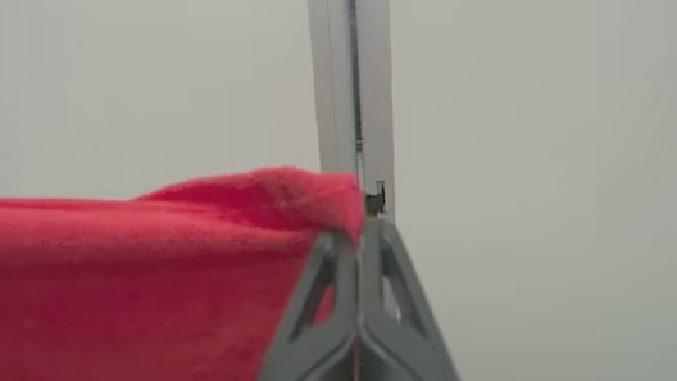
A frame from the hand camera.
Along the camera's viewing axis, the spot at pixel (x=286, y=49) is 599 millimetres out.
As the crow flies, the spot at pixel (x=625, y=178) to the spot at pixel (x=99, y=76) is 521 millimetres.
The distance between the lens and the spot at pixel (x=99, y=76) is 656 millimetres.
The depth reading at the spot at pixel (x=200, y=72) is 627 millimetres.
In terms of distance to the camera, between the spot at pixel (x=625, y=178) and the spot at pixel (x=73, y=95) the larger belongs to the spot at pixel (x=73, y=95).
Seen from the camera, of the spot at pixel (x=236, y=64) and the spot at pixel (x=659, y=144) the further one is the spot at pixel (x=236, y=64).
